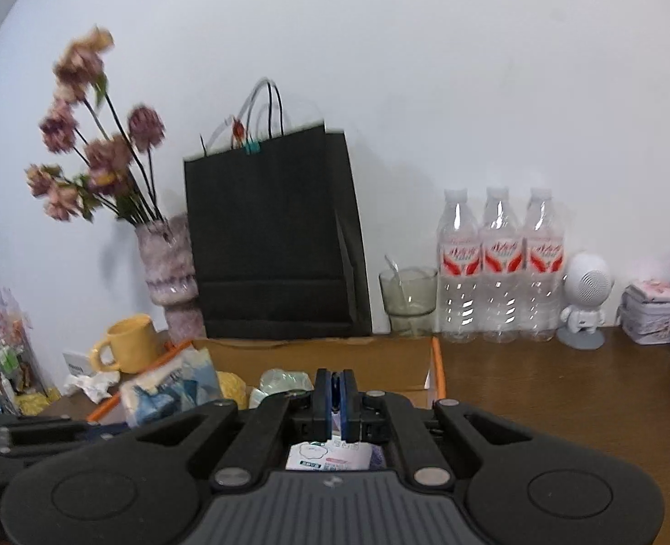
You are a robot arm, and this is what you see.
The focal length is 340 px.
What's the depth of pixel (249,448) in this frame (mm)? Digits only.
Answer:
62
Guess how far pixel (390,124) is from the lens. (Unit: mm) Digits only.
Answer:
473
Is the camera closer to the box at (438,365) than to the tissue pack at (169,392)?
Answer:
No.
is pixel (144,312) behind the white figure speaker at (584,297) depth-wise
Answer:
Yes.
